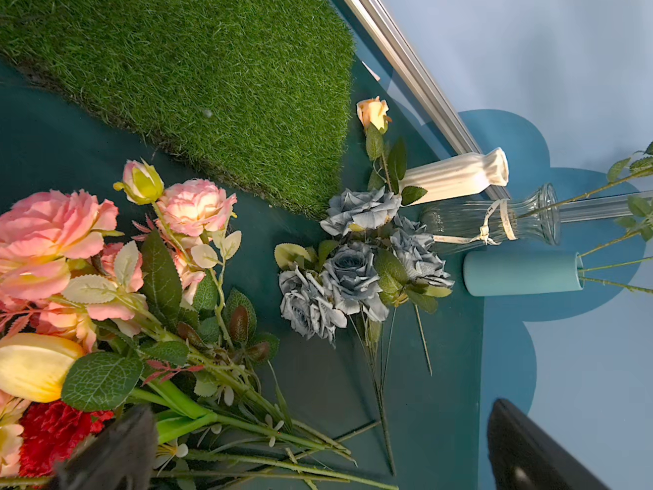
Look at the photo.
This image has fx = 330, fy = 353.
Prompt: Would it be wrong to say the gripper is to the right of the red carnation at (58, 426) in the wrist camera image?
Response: no

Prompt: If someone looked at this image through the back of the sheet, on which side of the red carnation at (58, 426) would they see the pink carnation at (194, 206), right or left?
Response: left

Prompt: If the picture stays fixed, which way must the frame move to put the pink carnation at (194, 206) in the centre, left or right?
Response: left

